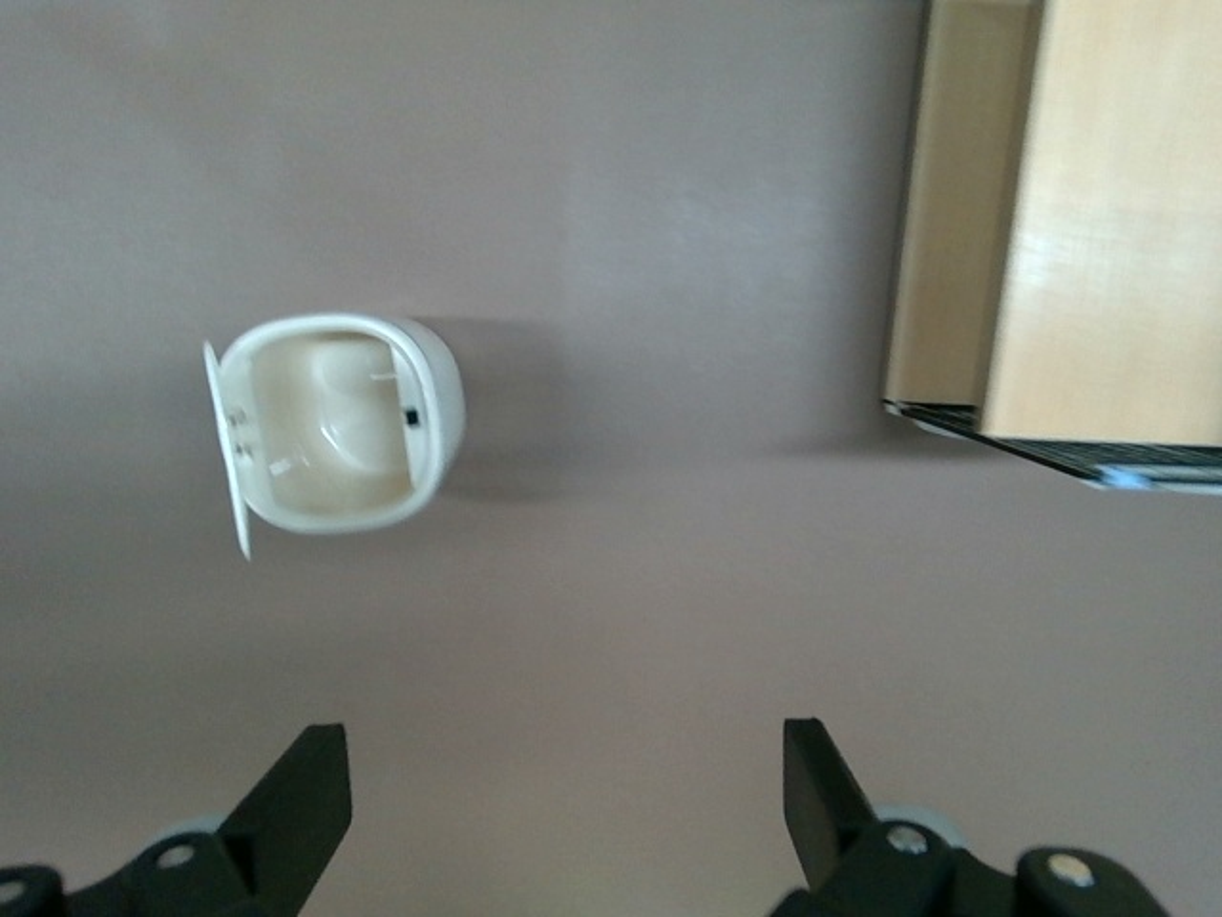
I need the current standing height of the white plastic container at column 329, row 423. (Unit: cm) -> 14.1 centimetres.
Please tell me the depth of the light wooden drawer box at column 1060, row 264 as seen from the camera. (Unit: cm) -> 41.6 centimetres.
